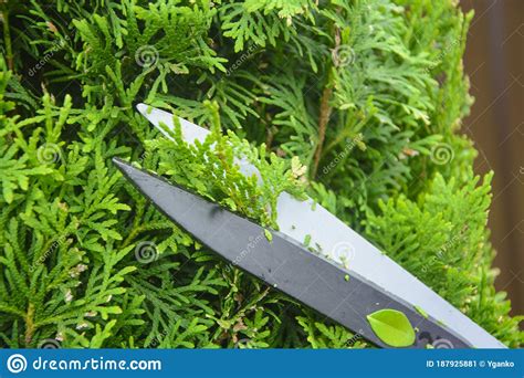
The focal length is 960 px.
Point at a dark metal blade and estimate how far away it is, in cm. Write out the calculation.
Location: (286, 262)
Edge pixels: (114, 159), (469, 345)
Span in pixels = sqrt((469 - 114)^2 + (345 - 159)^2) = 401 px
Physical span ≈ 21.4 cm
Depth = focal length * physical span / span in pixels = 960 * 21.4 / 401 = 51.2 cm
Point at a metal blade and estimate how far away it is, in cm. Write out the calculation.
Location: (349, 247)
Edge pixels: (140, 104), (502, 346)
Span in pixels = sqrt((502 - 140)^2 + (346 - 104)^2) = 435 px
Physical span ≈ 24.5 cm
Depth = focal length * physical span / span in pixels = 960 * 24.5 / 435 = 54.1 cm
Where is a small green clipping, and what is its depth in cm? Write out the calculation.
Location: (391, 327)
Edge pixels: (369, 314), (414, 342)
Span in pixels = sqrt((414 - 369)^2 + (342 - 314)^2) = 53 px
Physical span ≈ 2.9 cm
Depth = focal length * physical span / span in pixels = 960 * 2.9 / 53 = 52.5 cm
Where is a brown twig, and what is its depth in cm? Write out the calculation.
Location: (322, 126)
Edge pixels: (313, 177), (328, 85)
Span in pixels = sqrt((328 - 313)^2 + (177 - 85)^2) = 93 px
Physical span ≈ 5.6 cm
Depth = focal length * physical span / span in pixels = 960 * 5.6 / 93 = 57.8 cm
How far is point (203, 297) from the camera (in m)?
0.539
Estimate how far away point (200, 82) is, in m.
0.543
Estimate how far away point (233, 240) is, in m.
0.506
